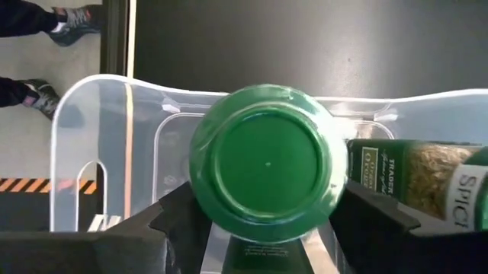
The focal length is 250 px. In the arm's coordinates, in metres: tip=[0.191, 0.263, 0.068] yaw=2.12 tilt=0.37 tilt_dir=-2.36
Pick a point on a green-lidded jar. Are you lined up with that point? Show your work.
Green-lidded jar: pixel (266, 163)
Going straight down, the gripper lands at: (270, 180)
Error right in the image ≈ -0.002 m
Error up in the image ≈ 0.012 m
Image right, in the arm's axes = (cos(yaw), sin(yaw)) = (cos(2.12), sin(2.12)) = (-0.522, 0.853)
Image up, in the arm's axes = (-sin(yaw), cos(yaw)) = (-0.853, -0.522)
Move = error right * image right + error up * image up = -0.002 * (-0.522, 0.853) + 0.012 * (-0.853, -0.522) = (-0.009, -0.008) m
New position = tip + move = (0.191, 0.263) + (-0.009, -0.008) = (0.182, 0.255) m
Distance to move = sqrt((-0.009)^2 + (-0.008)^2) = 0.012 m
Lined up (within 0.02 m)? 0.012 < 0.02, so yes
